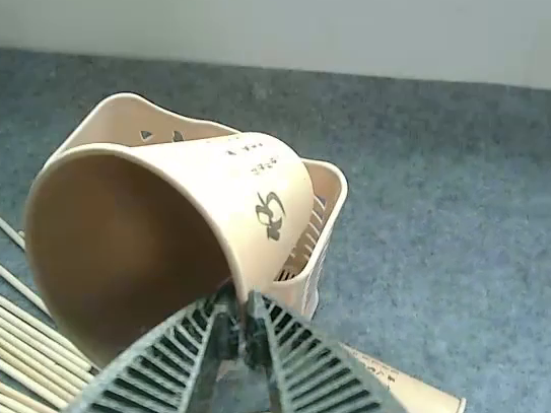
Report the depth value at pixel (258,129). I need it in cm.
I'd estimate 46.0 cm.

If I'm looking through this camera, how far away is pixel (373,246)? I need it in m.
0.387 m, roughly.

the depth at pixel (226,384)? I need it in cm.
It's roughly 32.6 cm from the lens.

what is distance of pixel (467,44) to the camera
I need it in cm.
It's 46.2 cm away.

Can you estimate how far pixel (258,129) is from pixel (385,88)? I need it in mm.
147 mm

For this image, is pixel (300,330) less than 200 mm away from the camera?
yes

